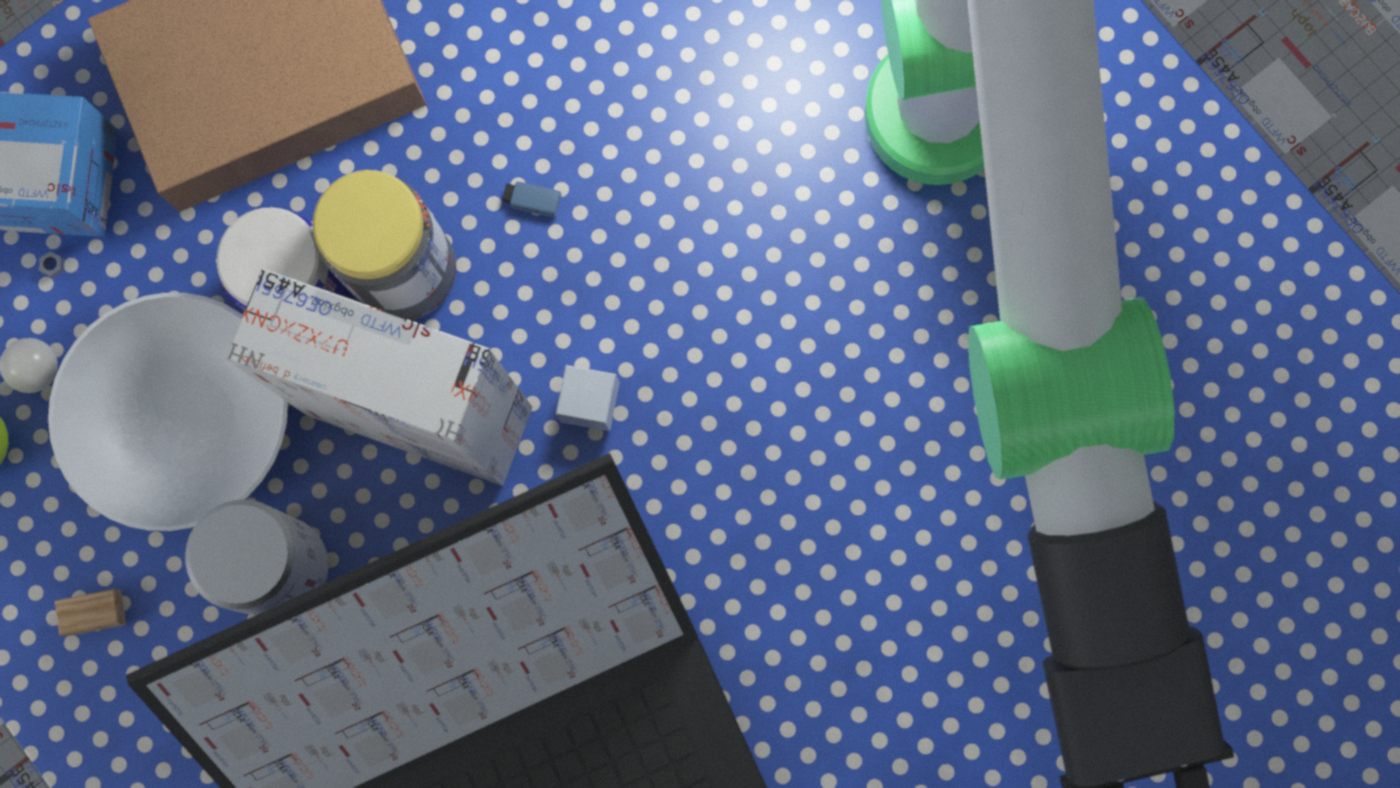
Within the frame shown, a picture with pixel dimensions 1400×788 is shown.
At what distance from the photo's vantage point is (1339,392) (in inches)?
57.02

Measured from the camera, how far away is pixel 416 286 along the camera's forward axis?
55.26 inches

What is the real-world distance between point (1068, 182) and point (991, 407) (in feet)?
0.39

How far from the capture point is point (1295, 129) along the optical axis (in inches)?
87.88

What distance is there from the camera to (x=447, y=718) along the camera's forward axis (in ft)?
4.57

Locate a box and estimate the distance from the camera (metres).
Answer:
(381,376), 1.250 metres

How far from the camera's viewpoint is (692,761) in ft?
4.62

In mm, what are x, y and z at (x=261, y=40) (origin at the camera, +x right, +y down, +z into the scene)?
(-319, -257, 1468)

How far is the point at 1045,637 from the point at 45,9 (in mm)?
1466

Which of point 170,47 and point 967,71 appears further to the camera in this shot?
point 170,47

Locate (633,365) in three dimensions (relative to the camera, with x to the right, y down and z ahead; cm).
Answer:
(-4.8, -2.1, 147.2)

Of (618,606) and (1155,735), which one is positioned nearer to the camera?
(1155,735)

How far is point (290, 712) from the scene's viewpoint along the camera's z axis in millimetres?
1333

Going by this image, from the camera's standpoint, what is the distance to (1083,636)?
1.04 meters

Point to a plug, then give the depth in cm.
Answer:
(532, 198), 148.3 cm

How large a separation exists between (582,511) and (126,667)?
0.39 m

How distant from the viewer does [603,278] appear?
58.43 inches

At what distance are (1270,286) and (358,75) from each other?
0.68 metres

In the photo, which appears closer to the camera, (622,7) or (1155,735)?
(1155,735)
